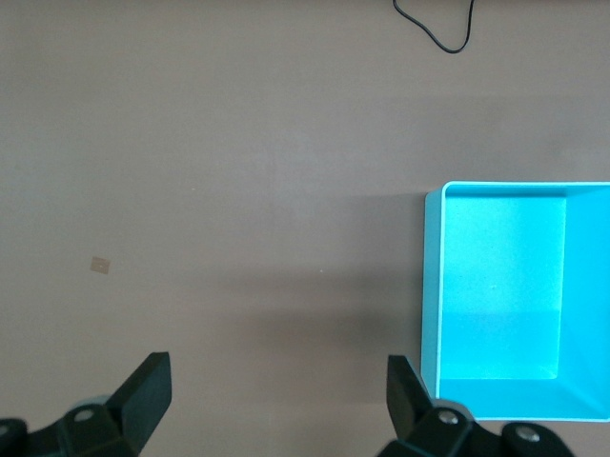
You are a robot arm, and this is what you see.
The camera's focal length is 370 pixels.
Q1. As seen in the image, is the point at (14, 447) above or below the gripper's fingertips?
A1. below

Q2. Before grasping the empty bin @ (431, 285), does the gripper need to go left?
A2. no

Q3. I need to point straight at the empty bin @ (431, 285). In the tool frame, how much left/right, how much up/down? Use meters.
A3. 0.192 right; 0.061 down

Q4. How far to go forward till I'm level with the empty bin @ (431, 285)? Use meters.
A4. 0.357

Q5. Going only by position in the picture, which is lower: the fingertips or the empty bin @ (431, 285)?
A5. the fingertips

